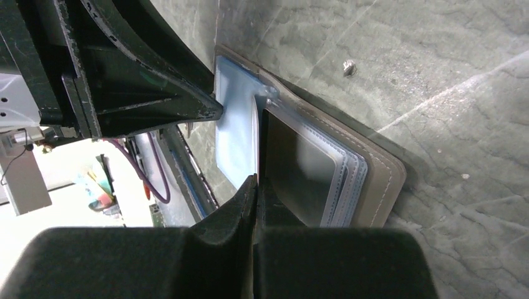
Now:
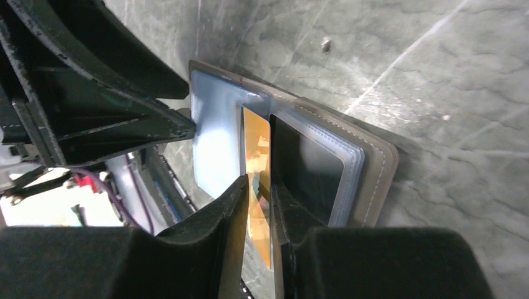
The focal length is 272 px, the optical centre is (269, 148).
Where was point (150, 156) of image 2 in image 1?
[167, 128]
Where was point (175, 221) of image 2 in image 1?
[190, 194]
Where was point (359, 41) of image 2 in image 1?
[384, 73]
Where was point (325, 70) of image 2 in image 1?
[345, 93]
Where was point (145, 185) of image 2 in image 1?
[162, 152]
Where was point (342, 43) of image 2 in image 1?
[365, 70]
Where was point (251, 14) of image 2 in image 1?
[273, 14]
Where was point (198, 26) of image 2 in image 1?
[217, 13]
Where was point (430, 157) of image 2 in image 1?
[442, 208]
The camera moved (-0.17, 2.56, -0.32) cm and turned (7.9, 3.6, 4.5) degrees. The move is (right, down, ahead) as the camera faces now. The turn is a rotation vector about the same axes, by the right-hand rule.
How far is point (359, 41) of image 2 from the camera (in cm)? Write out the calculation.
Match in image 1: (384, 73)
Lens distortion: small
Corrected for the turn = (384, 73) rotated by (-7.9, -3.6, -4.5) degrees = (357, 106)
Disparity in y = 106 - 41 = 65 px
Pixels from centre = 106 - 148 = -42 px
Depth = (focal length * move down - pixels from centre * move ahead) / disparity = (272 * 2.56 - (-42) * (-0.32)) / 65 = (696.32 - 13.44) / 65 = 682.88 / 65 = 10.5 cm
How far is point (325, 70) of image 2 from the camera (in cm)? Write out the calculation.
Match in image 1: (345, 93)
Lens distortion: small
Corrected for the turn = (345, 93) rotated by (-7.9, -3.6, -4.5) degrees = (323, 127)
Disparity in y = 127 - 70 = 57 px
Pixels from centre = 127 - 148 = -21 px
Depth = (focal length * move down - pixels from centre * move ahead) / disparity = (272 * 2.56 - (-21) * (-0.32)) / 57 = (696.32 - 6.72) / 57 = 689.6 / 57 = 12.1 cm
